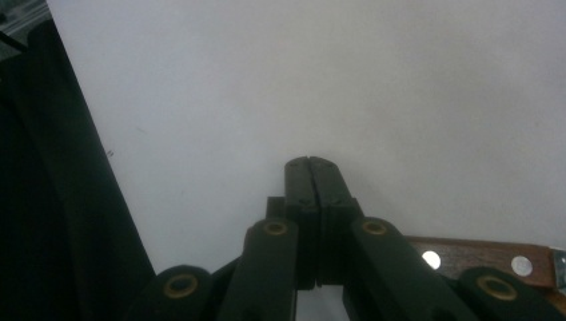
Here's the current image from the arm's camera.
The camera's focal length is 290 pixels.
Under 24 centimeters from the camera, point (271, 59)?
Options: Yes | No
Yes
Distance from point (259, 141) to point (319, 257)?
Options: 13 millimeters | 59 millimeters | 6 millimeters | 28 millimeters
59 millimeters
